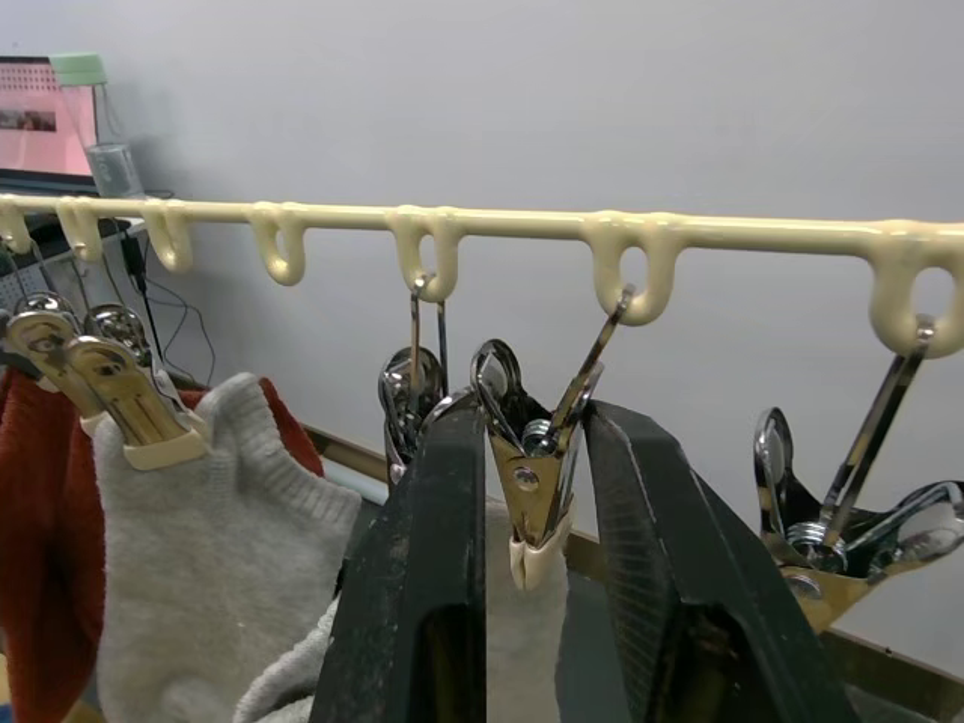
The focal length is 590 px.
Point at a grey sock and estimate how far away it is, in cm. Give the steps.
Position in the image: (226, 541)
Edges: (105, 550), (343, 547)
Span in pixels = sqrt((343 - 105)^2 + (550 - 547)^2) = 238 px
Physical span ≈ 7.7 cm
Depth = focal length * physical span / span in pixels = 590 * 7.7 / 238 = 19.1 cm
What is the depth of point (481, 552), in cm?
6.6
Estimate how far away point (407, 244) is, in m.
0.105
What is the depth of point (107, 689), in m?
0.220
